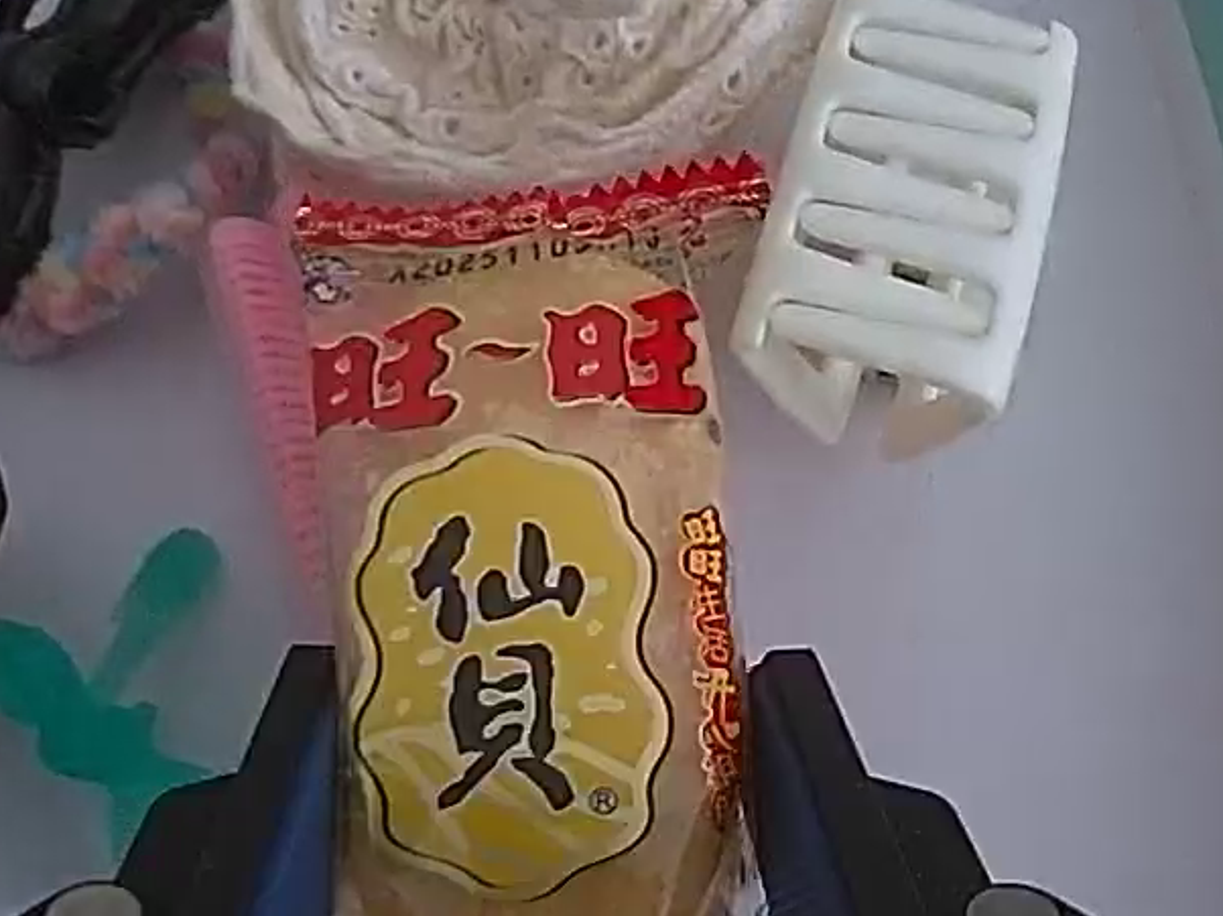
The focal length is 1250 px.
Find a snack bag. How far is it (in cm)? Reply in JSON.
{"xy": [553, 896], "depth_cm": 10.0}
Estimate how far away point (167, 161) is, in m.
0.198
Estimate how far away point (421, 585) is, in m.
0.113
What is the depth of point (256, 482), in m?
0.189
